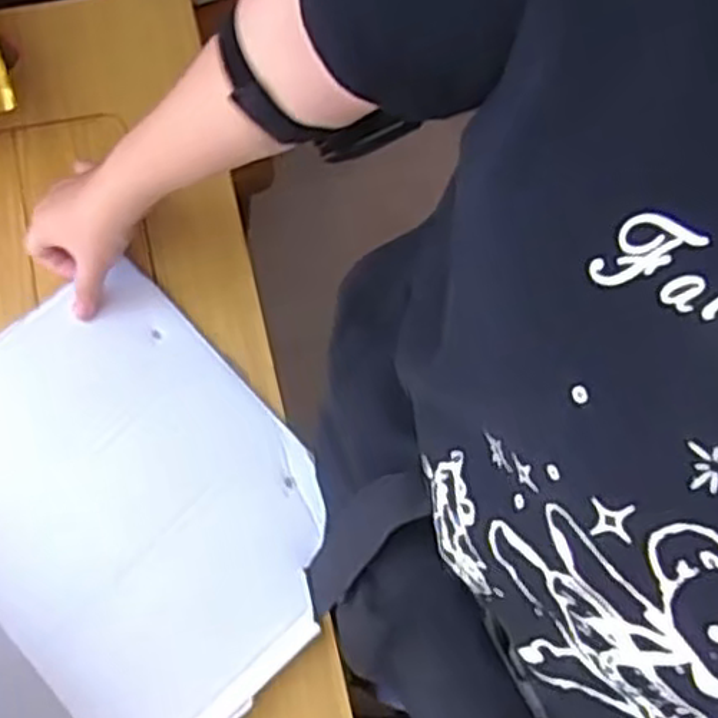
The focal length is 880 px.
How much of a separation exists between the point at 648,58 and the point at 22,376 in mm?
532

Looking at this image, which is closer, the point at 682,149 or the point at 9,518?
the point at 682,149

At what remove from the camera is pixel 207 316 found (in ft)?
2.329

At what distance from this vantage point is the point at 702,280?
207mm

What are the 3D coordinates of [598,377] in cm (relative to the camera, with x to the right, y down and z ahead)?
(5.8, 0.4, 22.7)

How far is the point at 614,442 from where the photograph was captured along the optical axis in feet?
0.752

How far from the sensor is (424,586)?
39.6 centimetres

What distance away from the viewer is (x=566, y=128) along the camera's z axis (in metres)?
0.231

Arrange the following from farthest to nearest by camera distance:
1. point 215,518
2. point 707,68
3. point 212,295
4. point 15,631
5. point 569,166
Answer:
point 212,295 → point 215,518 → point 15,631 → point 569,166 → point 707,68

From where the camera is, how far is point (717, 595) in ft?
0.731

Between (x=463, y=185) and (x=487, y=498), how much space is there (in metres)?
0.103

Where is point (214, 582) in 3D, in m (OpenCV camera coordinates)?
(-0.102, 0.157, 0.616)

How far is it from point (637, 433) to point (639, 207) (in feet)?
0.178

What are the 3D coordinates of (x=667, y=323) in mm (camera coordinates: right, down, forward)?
(70, -8, 213)

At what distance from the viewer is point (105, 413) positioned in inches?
25.23

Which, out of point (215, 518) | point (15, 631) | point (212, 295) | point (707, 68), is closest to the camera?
point (707, 68)

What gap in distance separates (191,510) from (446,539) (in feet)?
1.147

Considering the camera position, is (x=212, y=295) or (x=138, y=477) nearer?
(x=138, y=477)

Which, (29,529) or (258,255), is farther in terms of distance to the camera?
(258,255)

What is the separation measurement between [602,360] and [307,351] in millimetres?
536

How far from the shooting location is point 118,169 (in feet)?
1.758

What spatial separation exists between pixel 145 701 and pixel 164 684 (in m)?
0.016

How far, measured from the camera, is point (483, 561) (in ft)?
0.995
